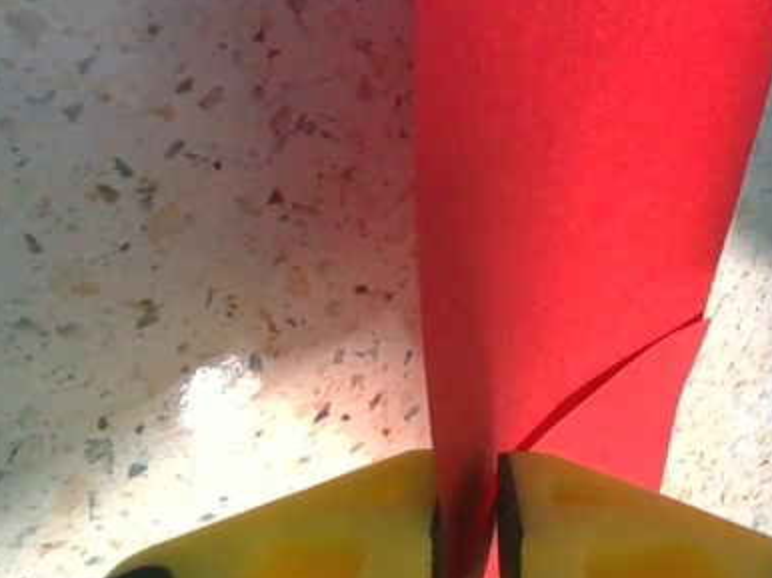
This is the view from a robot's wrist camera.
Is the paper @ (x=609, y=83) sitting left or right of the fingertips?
Right.

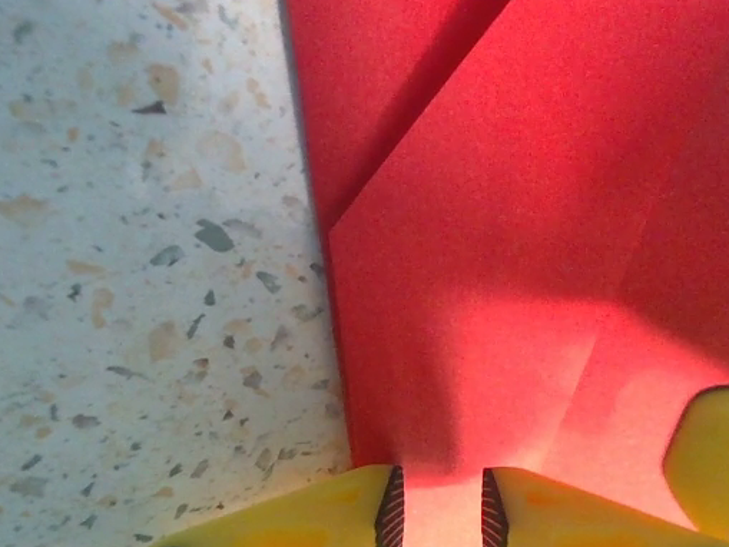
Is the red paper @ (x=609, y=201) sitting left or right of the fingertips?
Right.

